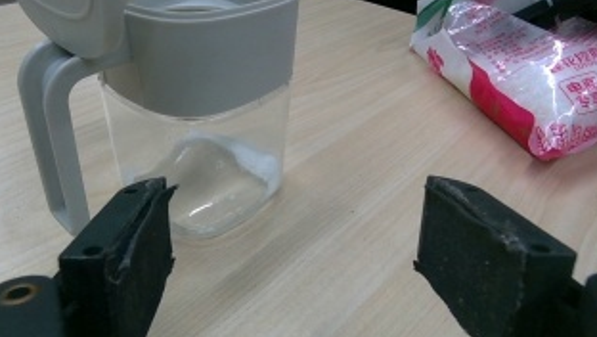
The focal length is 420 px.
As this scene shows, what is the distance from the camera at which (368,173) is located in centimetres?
24.6

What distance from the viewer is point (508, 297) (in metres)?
0.07

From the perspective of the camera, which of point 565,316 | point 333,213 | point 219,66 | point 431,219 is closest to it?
point 565,316

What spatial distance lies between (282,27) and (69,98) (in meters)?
0.20

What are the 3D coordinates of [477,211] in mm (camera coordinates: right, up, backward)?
(35, -9, -86)

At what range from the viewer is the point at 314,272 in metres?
0.18

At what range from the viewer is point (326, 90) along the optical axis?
0.33m

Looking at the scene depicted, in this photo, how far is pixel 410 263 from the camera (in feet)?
0.64

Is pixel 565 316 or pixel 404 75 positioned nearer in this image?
pixel 565 316

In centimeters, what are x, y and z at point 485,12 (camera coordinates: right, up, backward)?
(14.3, 12.0, -33.3)

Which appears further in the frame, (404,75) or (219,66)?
(404,75)

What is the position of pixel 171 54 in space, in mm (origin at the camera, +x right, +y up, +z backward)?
(-42, 38, -135)

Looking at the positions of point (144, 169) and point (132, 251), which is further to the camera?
point (144, 169)

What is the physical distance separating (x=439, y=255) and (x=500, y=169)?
19.1 cm

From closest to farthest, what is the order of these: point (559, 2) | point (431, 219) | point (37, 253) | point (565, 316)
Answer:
point (565, 316) < point (431, 219) < point (37, 253) < point (559, 2)

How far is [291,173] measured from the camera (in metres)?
0.24

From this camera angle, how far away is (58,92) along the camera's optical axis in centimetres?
12.6

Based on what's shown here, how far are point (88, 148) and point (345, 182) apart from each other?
152 millimetres

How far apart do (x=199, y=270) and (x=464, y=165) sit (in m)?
0.17

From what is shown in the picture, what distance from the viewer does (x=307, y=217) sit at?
0.21 m

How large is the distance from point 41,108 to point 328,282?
0.427ft

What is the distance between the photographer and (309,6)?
0.50m

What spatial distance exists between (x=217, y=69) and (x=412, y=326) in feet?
0.41
